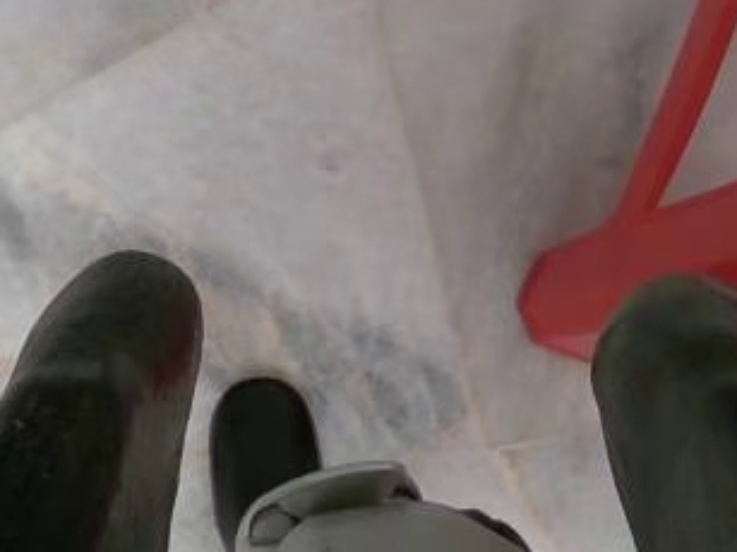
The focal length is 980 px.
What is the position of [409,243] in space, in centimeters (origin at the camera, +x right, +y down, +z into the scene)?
(2.6, -2.1, 66.2)

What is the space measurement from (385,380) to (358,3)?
0.840 feet

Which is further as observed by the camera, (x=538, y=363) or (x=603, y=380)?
(x=538, y=363)

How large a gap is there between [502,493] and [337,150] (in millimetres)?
255

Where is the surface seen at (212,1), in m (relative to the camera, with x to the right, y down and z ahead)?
(-0.106, -0.185, 0.658)

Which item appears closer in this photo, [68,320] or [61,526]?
[61,526]

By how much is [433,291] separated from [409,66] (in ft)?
0.51

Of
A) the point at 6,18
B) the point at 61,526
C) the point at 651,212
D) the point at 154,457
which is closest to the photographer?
the point at 61,526

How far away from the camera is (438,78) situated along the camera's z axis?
67.1 centimetres

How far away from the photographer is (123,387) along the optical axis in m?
0.08

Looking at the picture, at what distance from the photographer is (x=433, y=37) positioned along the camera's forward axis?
673 millimetres

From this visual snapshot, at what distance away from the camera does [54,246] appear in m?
0.64

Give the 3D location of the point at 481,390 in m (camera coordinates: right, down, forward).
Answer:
(0.074, 0.077, 0.660)

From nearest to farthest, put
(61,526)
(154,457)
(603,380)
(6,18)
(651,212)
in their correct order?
(61,526)
(154,457)
(603,380)
(651,212)
(6,18)

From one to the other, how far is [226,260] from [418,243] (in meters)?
0.13

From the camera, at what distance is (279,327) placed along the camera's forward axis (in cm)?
64.9

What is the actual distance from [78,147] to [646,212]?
36.3cm

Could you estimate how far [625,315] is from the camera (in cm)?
10.5

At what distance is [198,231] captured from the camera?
0.65m

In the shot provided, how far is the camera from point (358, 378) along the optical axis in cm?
65.2

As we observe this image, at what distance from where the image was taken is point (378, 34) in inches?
26.33

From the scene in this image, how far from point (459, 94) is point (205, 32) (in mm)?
177

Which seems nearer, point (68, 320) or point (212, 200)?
point (68, 320)
